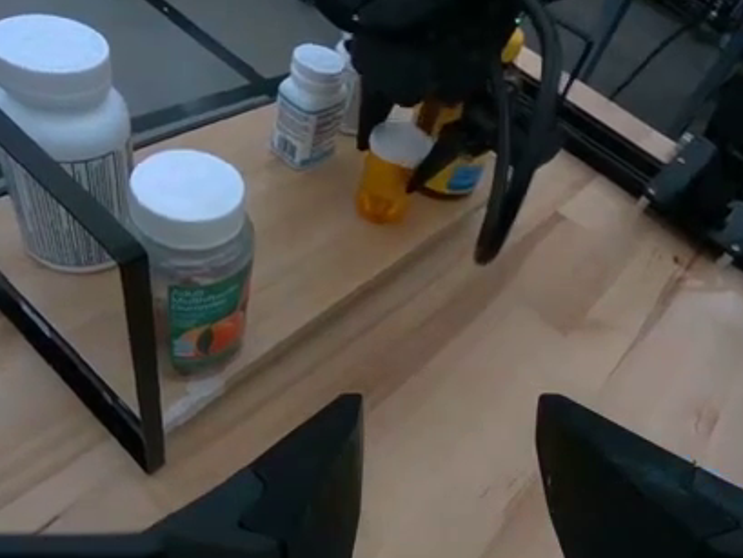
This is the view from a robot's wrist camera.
How far ahead along the tool axis is the small white bottle at [313, 91] from the TCP in centimeters?
36.4
Tell me how to nudge the arm so it's aiming right at the small white bottle at [313, 91]. (Unit: centimeters)
left by 7.7, up by 6.7
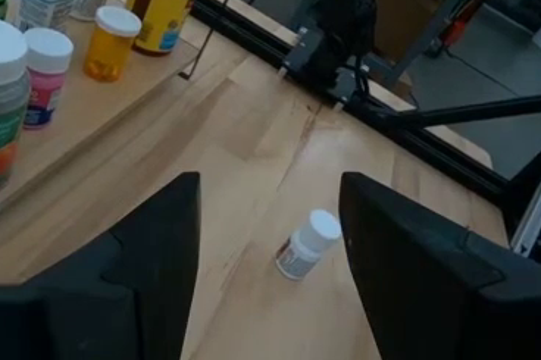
How far ahead along the tool axis is the small white bottle at [299, 254] from the TCP in centimeters?
27.8
Tell me how to nudge the arm so it's aiming right at the small white bottle at [299, 254]. (Unit: centimeters)
right by 5.1, down by 22.0
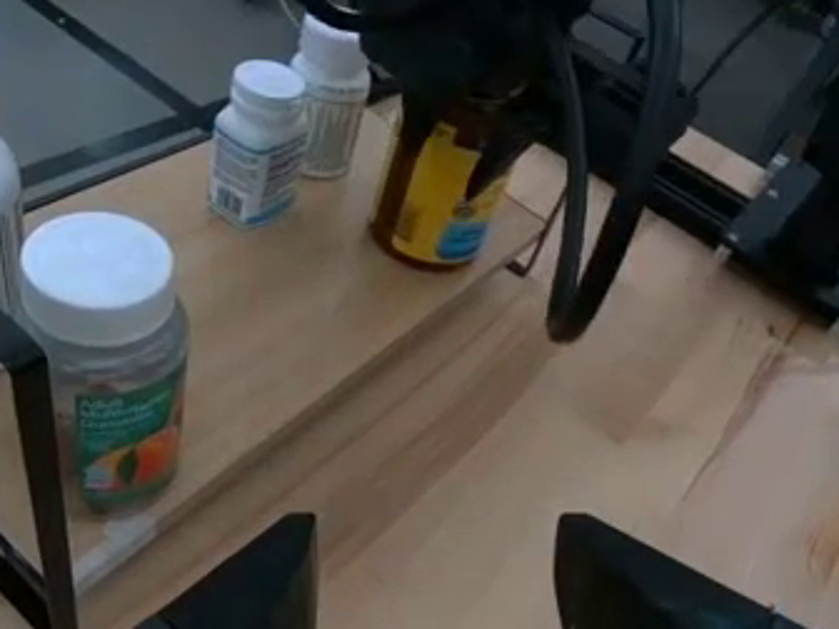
How far ahead along the tool axis is the small white bottle at [258, 141] from the TCP in centimeters?
36.9
Tell me how to nudge the arm so it's aiming right at the small white bottle at [258, 141]. (Unit: centimeters)
left by 7.3, up by 4.6
